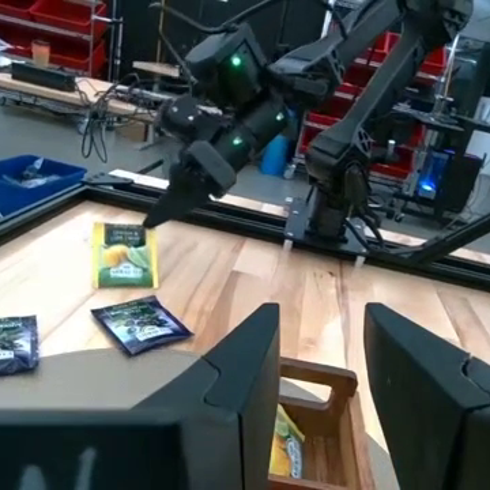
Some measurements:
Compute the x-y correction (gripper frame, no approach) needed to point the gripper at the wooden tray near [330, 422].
The gripper should go 0.021 metres to the right and 0.160 metres down.
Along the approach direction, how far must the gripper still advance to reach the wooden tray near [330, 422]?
About 0.147 metres along the axis.
